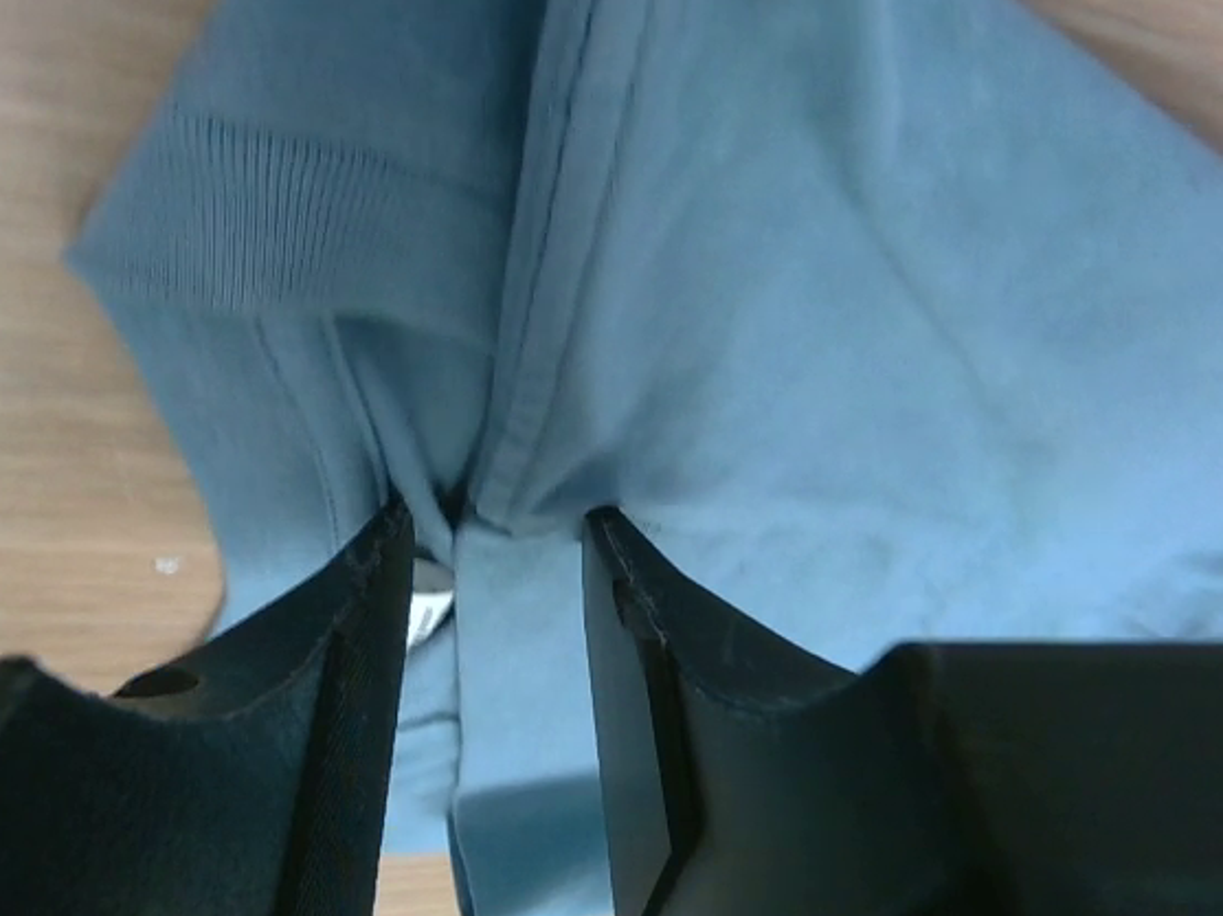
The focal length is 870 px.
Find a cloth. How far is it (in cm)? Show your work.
Position in the image: (752, 233)
Endpoints: (210, 511), (1127, 88)
Span in the image = √((1127 - 210)² + (511 - 88)²) = 1010 px
Actual span ≈ 14.5 cm
Distance from the camera = focal length × actual span / span in the image = 870 × 14.5 / 1010 = 12.5 cm
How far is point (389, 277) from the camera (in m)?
0.115
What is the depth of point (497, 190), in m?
0.111
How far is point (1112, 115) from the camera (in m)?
0.113
